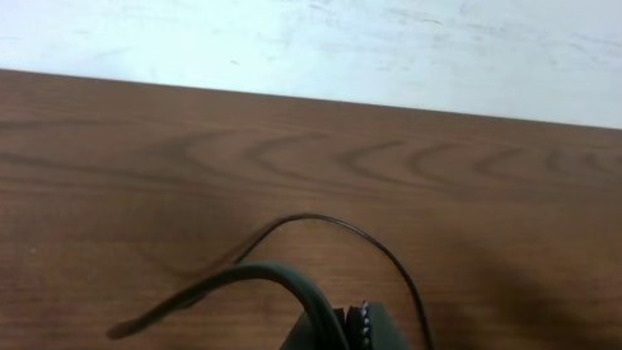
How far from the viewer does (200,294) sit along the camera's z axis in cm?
36.3

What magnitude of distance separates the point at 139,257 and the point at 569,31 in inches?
22.81

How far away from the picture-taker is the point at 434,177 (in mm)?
527

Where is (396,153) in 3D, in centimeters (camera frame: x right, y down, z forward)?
(11.3, -2.8, 53.8)

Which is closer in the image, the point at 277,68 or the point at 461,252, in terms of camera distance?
the point at 461,252

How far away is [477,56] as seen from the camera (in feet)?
1.764

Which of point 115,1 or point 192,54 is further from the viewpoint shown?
point 192,54

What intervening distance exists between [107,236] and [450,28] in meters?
0.441

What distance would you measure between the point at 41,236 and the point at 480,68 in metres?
0.539

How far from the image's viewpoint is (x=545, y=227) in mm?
519

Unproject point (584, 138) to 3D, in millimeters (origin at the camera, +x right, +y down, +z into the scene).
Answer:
(468, -63, 667)

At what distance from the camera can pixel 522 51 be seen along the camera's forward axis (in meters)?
0.539

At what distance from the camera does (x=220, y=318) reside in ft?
1.196

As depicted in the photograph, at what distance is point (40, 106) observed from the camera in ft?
1.499

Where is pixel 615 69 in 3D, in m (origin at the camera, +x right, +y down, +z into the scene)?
(0.460, -0.160, 0.586)

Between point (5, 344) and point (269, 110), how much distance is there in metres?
0.342

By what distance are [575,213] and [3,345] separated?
646mm

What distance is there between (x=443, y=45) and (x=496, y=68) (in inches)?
3.97

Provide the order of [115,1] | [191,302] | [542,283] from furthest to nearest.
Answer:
[542,283] > [115,1] > [191,302]

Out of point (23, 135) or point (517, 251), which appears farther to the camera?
point (517, 251)

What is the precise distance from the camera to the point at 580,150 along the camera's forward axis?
2.106ft

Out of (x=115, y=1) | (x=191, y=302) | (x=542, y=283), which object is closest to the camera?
(x=191, y=302)

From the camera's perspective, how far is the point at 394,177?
0.512 m
